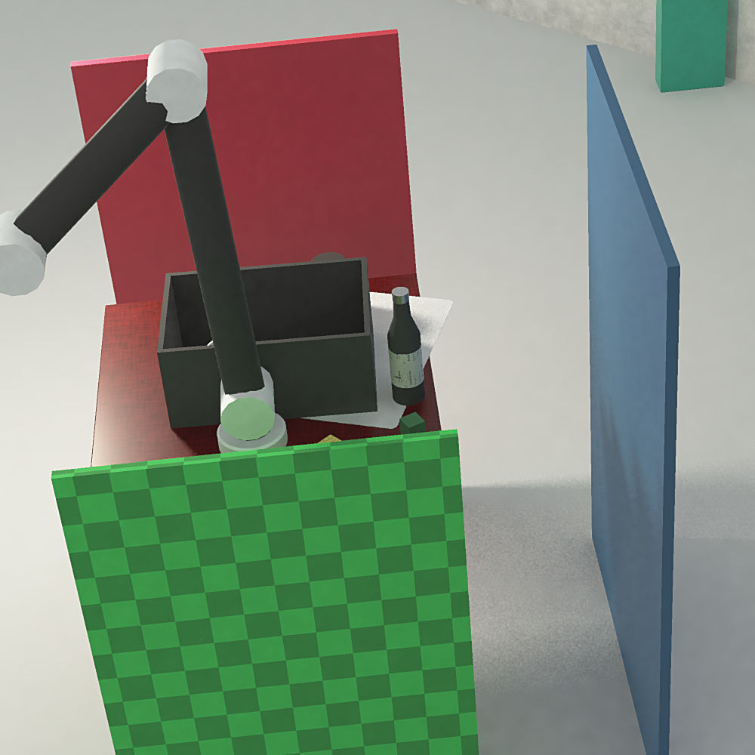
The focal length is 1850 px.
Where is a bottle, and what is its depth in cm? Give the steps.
Position in the image: (405, 352)
Opposite edges: (388, 347), (420, 344)
Apparent size = √((420 − 388)² + (347 − 344)²) = 32 px
Physical size ≈ 5.8 cm
Depth = focal length × physical size / apparent size = 1850 × 5.8 / 32 = 335.3 cm
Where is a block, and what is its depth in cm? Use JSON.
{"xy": [411, 424], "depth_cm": 327.6}
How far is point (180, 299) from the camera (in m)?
3.511
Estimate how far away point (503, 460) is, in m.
4.443
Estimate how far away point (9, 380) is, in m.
4.873
